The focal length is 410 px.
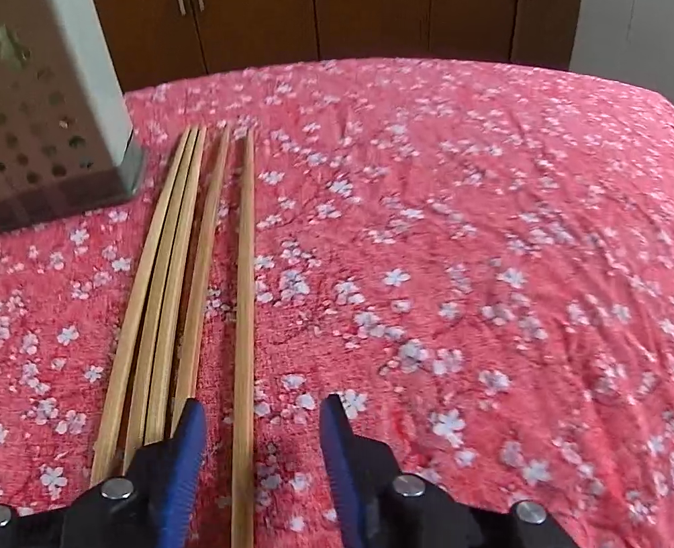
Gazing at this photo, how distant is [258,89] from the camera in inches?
11.64

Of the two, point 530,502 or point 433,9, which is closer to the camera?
point 530,502

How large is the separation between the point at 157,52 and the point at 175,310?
1.27 metres

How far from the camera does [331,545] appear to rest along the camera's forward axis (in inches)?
4.25

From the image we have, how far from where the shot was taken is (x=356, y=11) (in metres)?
1.18

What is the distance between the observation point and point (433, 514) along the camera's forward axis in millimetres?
69

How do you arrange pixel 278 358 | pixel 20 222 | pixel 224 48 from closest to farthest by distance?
pixel 278 358
pixel 20 222
pixel 224 48

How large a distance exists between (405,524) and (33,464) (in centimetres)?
13.8

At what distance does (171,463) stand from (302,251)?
0.394ft

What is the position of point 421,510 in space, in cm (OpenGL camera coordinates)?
(1.8, -4.5, -7.0)

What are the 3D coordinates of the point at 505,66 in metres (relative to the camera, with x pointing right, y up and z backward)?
(0.179, 0.210, -0.361)

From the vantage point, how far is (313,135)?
0.25 m

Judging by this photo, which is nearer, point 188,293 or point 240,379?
point 240,379

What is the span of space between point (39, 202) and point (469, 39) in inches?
62.33

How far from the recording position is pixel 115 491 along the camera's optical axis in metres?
0.07

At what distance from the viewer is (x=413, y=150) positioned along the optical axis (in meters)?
0.24

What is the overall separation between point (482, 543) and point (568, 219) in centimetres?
19.0

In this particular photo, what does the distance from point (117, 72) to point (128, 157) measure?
120.1cm

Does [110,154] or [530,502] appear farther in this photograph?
[110,154]

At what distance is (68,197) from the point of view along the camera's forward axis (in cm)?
19.8

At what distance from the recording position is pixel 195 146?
0.24 m

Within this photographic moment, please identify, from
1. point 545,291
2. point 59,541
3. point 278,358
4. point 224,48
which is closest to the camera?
point 59,541

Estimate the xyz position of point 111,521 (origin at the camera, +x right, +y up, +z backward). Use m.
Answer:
(-0.040, -0.046, -0.058)
